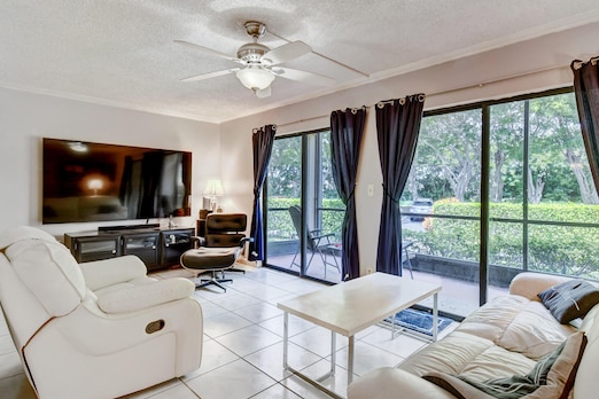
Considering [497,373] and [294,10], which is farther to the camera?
[294,10]

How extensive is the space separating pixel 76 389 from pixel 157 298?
0.58 metres

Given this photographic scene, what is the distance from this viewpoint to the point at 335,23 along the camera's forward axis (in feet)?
8.39

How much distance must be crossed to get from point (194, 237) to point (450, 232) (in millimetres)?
3395

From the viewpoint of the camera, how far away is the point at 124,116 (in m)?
5.12

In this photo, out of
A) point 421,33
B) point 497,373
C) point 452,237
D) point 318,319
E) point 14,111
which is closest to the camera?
point 497,373

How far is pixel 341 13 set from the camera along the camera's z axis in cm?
241

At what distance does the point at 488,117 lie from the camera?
300 centimetres

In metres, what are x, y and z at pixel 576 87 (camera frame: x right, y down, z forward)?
(1.99, -0.80, 2.34)

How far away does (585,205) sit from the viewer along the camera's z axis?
2.55 metres

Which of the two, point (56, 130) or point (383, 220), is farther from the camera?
point (56, 130)

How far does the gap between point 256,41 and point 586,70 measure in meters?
2.48

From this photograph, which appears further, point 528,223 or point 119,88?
point 119,88

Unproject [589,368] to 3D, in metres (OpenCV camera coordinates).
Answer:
(0.78, 0.46, 0.89)

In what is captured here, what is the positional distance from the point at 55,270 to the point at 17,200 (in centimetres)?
334

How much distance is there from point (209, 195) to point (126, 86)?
2.16 m

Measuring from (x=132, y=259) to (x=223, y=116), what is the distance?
3301mm

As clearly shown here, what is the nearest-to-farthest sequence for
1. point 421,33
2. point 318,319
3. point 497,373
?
1. point 497,373
2. point 318,319
3. point 421,33

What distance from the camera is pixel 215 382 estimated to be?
2273 millimetres

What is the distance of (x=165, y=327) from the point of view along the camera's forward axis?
217 cm

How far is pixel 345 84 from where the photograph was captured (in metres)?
3.98

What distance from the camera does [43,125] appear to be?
449 centimetres

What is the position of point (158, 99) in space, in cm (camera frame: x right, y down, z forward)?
(-191, -138, 478)
